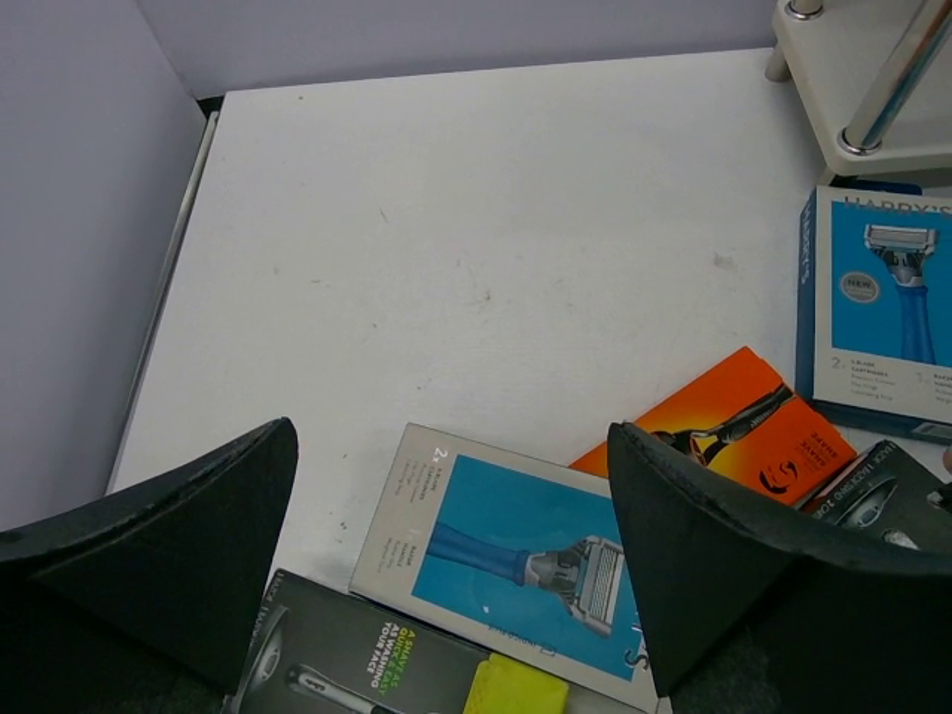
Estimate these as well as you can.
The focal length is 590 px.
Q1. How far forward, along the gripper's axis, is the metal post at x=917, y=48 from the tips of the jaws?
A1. 305 mm

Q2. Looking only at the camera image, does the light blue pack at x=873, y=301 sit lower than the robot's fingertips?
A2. no

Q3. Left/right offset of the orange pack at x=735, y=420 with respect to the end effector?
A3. right: 179 mm

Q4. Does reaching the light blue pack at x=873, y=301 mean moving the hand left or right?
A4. right

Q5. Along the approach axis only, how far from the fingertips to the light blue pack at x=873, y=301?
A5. 215 mm

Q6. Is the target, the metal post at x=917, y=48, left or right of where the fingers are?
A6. right

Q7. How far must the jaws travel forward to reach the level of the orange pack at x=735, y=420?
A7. 139 mm

